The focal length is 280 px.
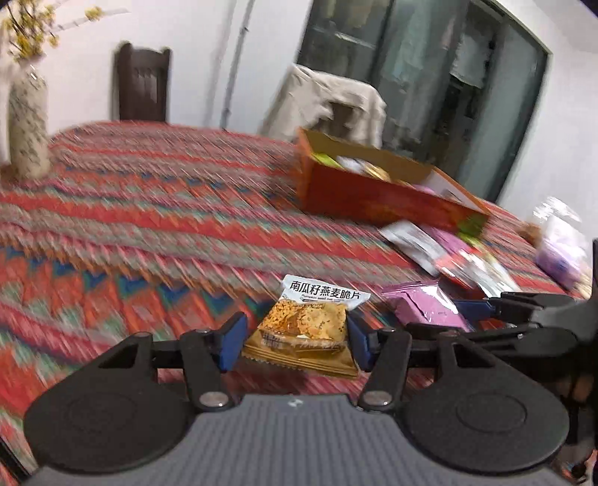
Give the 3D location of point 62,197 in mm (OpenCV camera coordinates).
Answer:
(-293, -64, 253)

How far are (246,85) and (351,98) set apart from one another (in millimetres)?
780

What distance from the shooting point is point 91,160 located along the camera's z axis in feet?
1.147

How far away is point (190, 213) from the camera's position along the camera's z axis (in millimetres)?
295

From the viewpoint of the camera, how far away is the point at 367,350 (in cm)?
10.4

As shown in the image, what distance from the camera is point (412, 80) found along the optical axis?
1.922 m

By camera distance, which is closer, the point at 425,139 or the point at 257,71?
the point at 257,71

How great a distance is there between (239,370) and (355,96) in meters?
1.309

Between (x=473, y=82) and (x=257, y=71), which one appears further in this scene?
(x=473, y=82)

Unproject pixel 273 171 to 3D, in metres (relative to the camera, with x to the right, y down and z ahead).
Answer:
(-0.039, -0.132, 0.464)

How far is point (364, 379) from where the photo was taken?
0.177 m

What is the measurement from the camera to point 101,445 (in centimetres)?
3.4

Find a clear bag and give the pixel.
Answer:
[561,247]

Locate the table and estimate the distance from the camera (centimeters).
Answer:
[336, 245], 31.5 centimeters

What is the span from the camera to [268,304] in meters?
0.216

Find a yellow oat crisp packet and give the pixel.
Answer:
(305, 329)

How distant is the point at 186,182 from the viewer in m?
0.354

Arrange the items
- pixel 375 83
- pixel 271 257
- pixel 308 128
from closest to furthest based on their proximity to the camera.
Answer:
pixel 271 257 → pixel 308 128 → pixel 375 83

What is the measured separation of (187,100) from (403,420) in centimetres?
155.3

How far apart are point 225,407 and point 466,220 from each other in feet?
1.443
